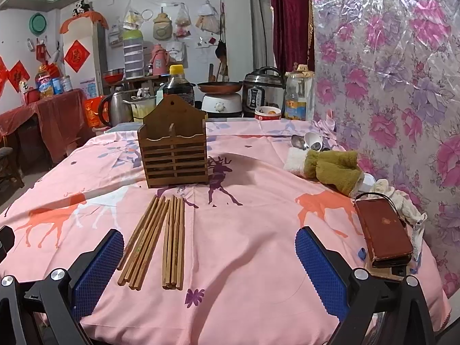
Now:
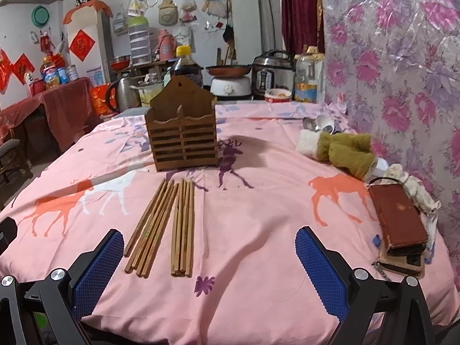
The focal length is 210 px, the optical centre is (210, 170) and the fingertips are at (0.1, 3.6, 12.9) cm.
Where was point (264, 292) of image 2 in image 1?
[252, 304]
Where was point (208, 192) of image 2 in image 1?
[197, 209]
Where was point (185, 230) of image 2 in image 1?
[176, 245]
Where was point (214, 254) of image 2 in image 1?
[204, 268]
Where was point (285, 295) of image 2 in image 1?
[272, 306]
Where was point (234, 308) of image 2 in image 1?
[223, 319]
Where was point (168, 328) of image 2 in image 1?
[161, 337]
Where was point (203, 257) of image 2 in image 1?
[193, 271]
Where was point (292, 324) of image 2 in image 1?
[279, 333]
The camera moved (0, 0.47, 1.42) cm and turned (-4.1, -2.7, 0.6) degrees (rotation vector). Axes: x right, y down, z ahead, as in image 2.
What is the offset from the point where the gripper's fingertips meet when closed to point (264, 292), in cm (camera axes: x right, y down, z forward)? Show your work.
Match in image 1: (252, 304)
Lens distortion: too large to triangulate
Estimated depth ≈ 20.7 cm
Right of the camera ≈ 6.3 cm
Down from the camera ≈ 14.1 cm
Offset = (right, down, depth) - fingertips = (6.3, 14.1, 20.7) - (0.1, 3.6, 12.9) = (6.2, 10.5, 7.8) cm
Would the fingertips close on that exact spot? no
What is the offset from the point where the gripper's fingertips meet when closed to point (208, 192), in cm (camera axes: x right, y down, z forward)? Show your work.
Match in image 1: (197, 209)
Lens distortion: small
Corrected for the turn = (197, 209) rotated by (4.1, 2.7, -0.6) degrees = (207, 194)
Disparity in y = 194 - 192 = 2 px, too small to triangulate
Estimated depth ≈ 38.3 cm
Right of the camera = (x - centre x) · depth / focal length = (208 - 210) · 38.3 / 210 = -0.4 cm
Down from the camera = (y - centre y) · depth / focal length = (192 - 170) · 38.3 / 210 = 4.0 cm
Offset = (right, down, depth) - fingertips = (-0.4, 4.0, 38.3) - (0.1, 3.6, 12.9) = (-0.5, 0.4, 25.4) cm
Would the fingertips close on that exact spot? no
